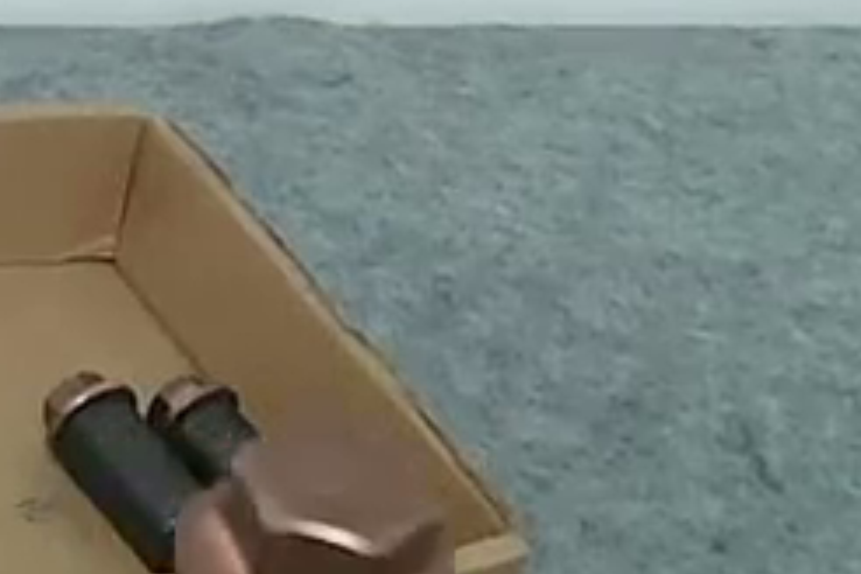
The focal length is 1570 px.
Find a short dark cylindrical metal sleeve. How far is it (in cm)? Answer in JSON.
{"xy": [103, 442], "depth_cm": 35.5}
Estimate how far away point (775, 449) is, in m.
0.450
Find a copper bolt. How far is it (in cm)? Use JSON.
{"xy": [313, 551], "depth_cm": 11.3}
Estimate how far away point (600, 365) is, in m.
0.462
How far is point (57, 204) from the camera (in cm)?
42.1
